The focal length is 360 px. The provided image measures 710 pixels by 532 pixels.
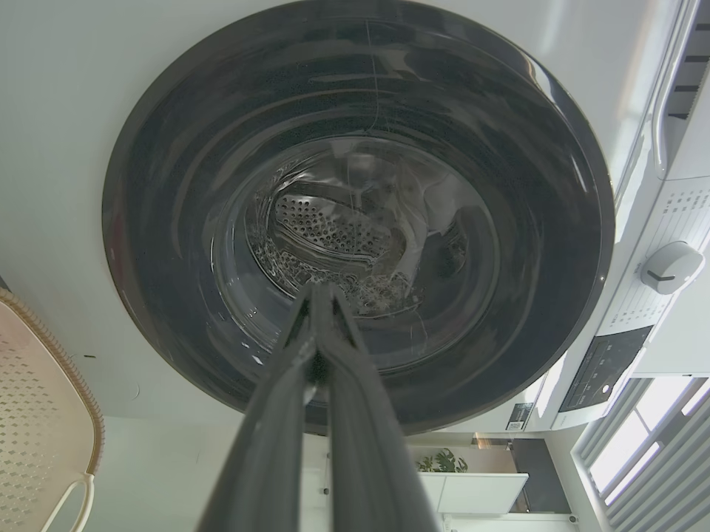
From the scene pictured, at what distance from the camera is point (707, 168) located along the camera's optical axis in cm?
34.5

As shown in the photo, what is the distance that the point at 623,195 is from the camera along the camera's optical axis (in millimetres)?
351

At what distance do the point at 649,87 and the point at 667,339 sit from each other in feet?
1.13

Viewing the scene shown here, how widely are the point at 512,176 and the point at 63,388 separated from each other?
20.71 inches

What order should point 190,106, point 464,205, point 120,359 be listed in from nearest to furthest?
point 190,106
point 464,205
point 120,359

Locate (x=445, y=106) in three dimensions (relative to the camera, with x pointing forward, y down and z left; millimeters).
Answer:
(278, -118, -66)

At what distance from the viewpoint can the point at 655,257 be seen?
39.8 centimetres

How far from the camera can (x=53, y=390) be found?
0.38 m

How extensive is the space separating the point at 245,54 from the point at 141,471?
2.934ft

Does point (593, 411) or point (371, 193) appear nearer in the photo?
point (371, 193)

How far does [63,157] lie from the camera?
0.31 m

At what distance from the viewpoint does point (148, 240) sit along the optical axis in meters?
0.33

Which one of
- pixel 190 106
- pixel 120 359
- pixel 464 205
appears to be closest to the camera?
pixel 190 106

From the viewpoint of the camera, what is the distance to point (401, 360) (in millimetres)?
453

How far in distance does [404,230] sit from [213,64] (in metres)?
0.24

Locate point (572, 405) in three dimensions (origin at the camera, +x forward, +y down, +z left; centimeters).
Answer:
(53.8, 20.2, -31.4)

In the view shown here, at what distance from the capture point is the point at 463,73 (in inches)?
10.27

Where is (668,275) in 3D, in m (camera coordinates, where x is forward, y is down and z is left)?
(0.400, 0.010, -0.327)

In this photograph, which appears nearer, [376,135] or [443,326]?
[376,135]

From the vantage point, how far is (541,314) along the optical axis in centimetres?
36.2

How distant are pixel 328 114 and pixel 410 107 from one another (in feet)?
0.21

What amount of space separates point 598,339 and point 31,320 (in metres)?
0.64

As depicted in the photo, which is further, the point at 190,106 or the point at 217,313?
the point at 217,313
